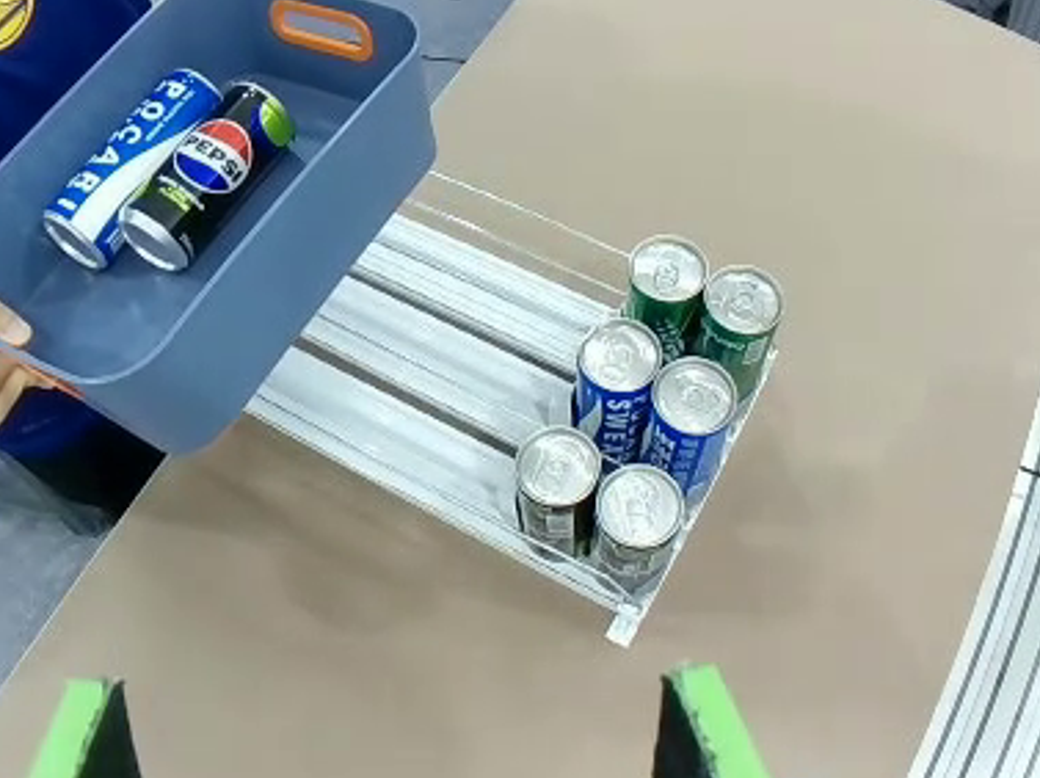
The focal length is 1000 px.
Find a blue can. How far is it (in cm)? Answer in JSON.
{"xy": [84, 211], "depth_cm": 55.9}
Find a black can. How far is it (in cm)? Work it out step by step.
Pixel: (219, 161)
Opposite edges: (143, 255), (273, 97)
Apparent size = sqrt((273 - 143)^2 + (255 - 97)^2) = 205 px
Real size ≈ 12.3 cm
Depth = focal length * real size / apparent size = 1000 * 12.3 / 205 = 60.0 cm
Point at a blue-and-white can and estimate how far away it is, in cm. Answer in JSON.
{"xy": [691, 395], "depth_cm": 57.6}
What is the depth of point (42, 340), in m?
0.576
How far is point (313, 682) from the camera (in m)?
0.671
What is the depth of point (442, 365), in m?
0.764
